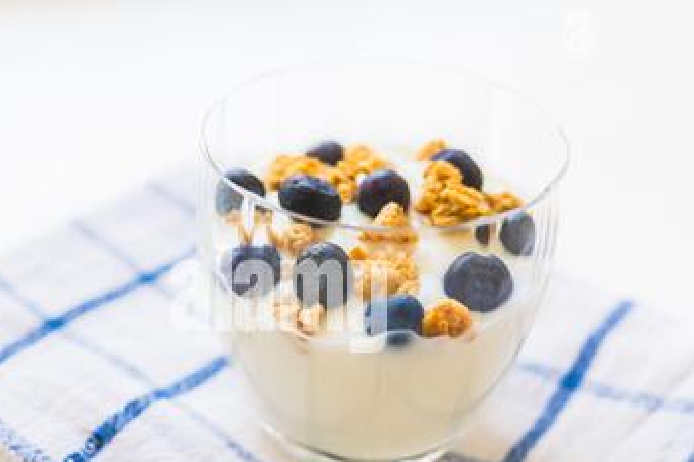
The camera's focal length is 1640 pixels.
what depth is the blueberry at (479, 281) at
Answer in a sentence.
The z-distance from the camera to the blueberry at (479, 281) is 0.36 meters.
Estimate the actual length of the glass rim. Tell me briefly.
The estimated length of the glass rim is 0.08 meters.
Is the width of the blueberry at (479, 281) above 0.029 meters? Reply YES or NO.
NO.
Can you estimate how far the blueberry at (479, 281) is from the clear glass cup at (348, 362)? Answer in a sentence.
The direct distance between the clear glass cup at (348, 362) and the blueberry at (479, 281) works out to 0.03 meters.
